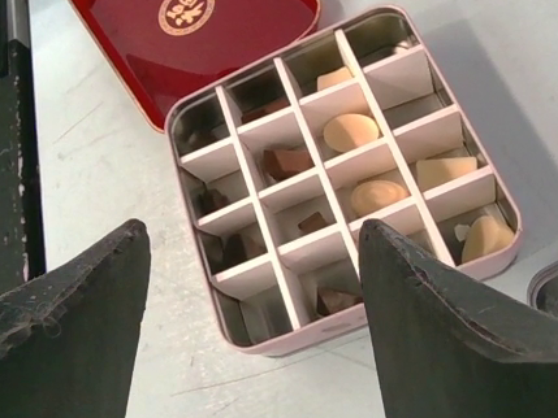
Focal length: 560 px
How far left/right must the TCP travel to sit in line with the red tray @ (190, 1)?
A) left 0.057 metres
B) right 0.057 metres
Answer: A
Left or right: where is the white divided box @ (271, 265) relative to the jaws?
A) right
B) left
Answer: A
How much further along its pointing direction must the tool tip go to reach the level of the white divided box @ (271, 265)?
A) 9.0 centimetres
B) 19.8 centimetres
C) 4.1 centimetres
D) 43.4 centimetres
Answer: A
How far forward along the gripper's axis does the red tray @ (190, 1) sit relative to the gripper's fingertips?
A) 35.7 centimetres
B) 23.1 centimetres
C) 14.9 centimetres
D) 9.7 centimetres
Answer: A
